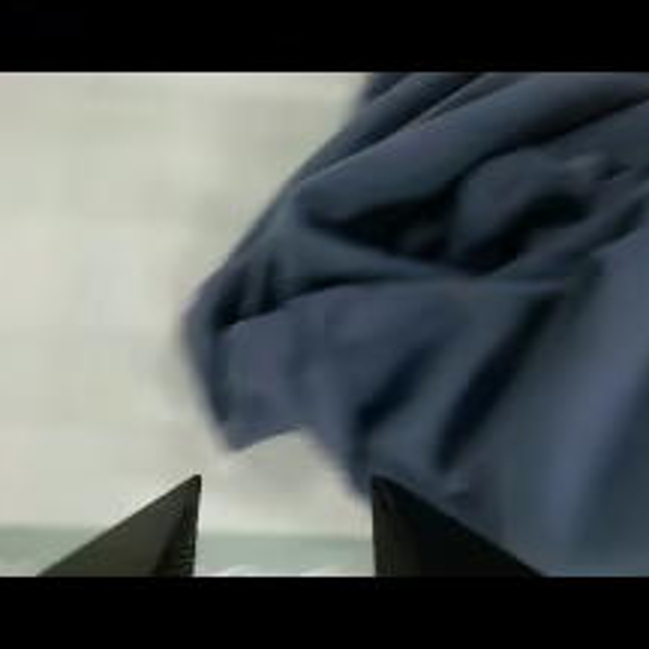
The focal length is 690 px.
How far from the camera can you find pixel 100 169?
0.278 m

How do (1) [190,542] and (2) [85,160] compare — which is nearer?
(1) [190,542]

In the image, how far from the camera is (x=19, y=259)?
10.67 inches

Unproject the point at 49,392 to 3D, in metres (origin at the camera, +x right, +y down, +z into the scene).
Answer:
(-0.113, 0.028, 0.276)

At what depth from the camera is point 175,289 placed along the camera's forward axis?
285 millimetres

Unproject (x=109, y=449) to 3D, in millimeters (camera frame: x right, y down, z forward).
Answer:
(-90, 52, 283)

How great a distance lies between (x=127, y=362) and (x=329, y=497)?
10.7 centimetres

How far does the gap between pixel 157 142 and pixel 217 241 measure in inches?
1.84

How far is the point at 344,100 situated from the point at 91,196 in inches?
4.40

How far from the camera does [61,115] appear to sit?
10.80 inches

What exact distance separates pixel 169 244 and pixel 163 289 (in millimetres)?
19

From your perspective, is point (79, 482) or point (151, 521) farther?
point (79, 482)

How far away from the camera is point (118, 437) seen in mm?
283

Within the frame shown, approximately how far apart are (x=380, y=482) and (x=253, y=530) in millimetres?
127

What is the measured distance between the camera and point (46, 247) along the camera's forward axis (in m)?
0.273

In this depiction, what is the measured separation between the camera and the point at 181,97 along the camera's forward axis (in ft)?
0.926

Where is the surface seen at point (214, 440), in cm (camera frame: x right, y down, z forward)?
(-4.7, 5.0, 29.1)

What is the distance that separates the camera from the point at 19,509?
0.904ft

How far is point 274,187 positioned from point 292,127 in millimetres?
26

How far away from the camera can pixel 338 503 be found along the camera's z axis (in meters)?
0.306
